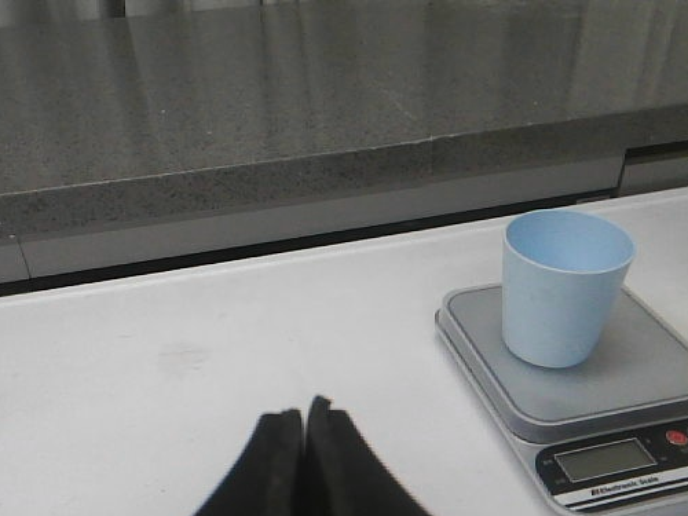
What is the longest dimension of the cup near (563, 285)?
(A) 16.6 centimeters
(B) 10.1 centimeters
(C) 27.1 centimeters
B
how far the scale near (658, 359) from the cup near (563, 285)
(A) 6.3 centimeters
(B) 10.5 centimeters
(C) 17.6 centimeters
B
How far is the cup near (563, 285) from where the picture was taken?
(A) 40.1 centimeters
(B) 63.7 centimeters
A
